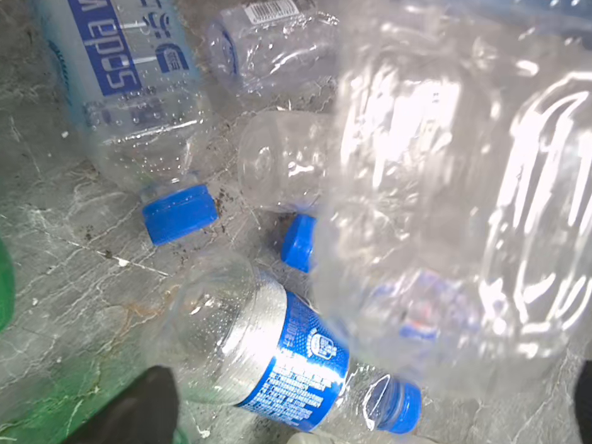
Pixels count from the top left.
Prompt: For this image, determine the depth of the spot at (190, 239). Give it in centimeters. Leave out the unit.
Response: 26.1

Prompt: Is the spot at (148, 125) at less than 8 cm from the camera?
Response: No.

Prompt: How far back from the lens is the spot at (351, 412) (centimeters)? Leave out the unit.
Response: 27.7

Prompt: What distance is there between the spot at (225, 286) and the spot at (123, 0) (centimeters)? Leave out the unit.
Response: 13.4

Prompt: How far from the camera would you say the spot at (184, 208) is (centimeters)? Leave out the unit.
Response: 22.1

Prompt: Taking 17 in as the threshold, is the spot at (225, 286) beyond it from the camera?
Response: No.

